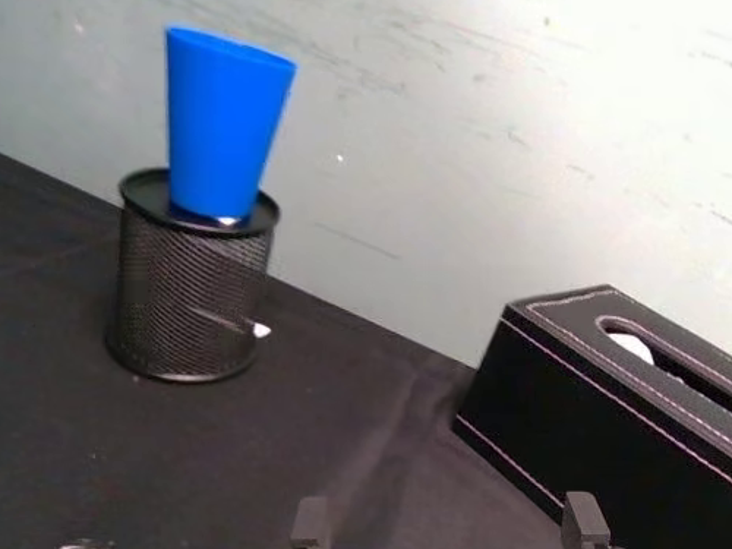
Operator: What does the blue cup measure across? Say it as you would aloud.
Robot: Forty-nine millimetres
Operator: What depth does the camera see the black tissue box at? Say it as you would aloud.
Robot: Two hundred sixty-one millimetres
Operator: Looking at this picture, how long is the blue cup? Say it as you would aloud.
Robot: Ninety-three millimetres
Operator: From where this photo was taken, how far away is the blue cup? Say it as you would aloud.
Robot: Two hundred sixty-one millimetres
